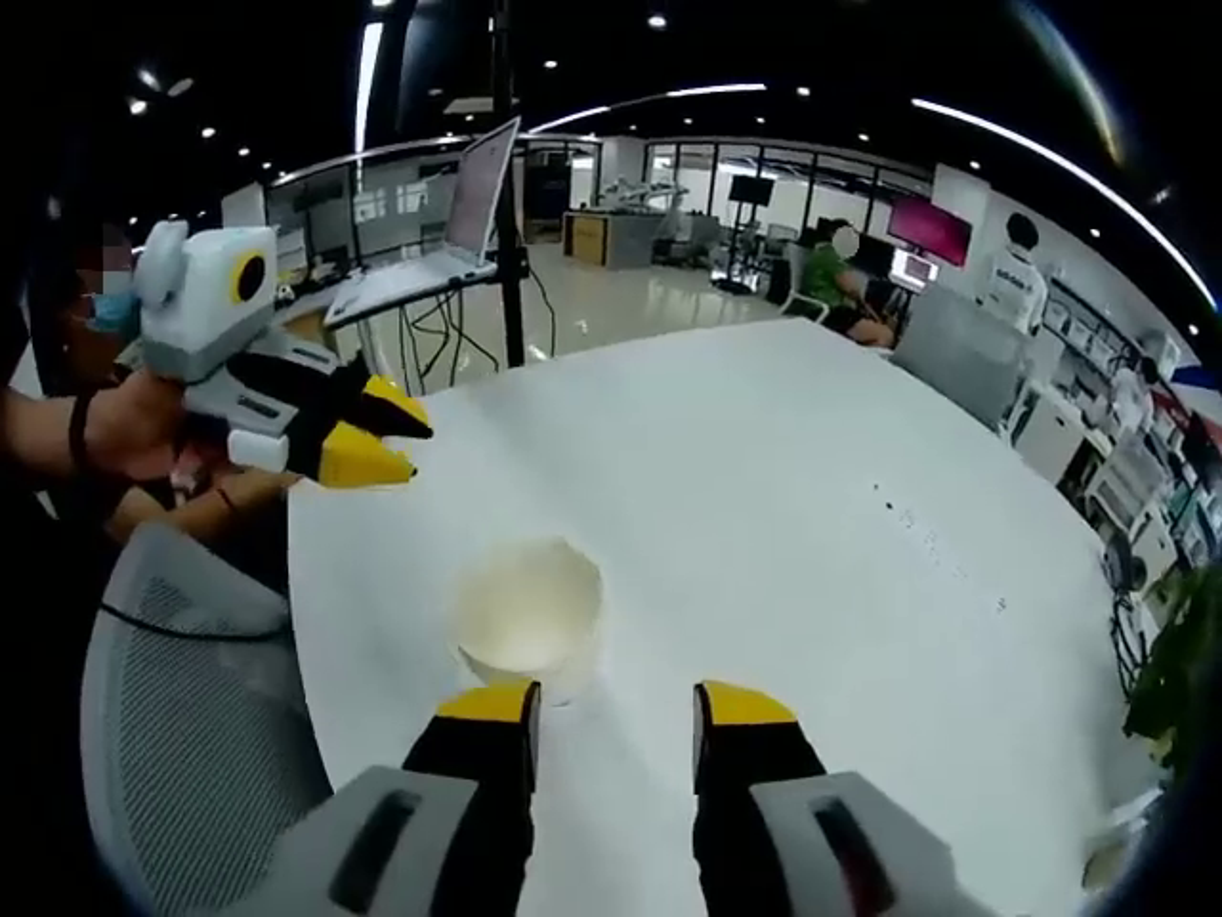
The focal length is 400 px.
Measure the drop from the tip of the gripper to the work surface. Roughly 13.9 cm
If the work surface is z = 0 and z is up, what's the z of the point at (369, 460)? Roughly 15.3 cm
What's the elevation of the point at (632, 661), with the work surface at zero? Roughly 0.0 cm
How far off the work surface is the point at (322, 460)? Roughly 15.9 cm
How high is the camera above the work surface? Roughly 26.5 cm
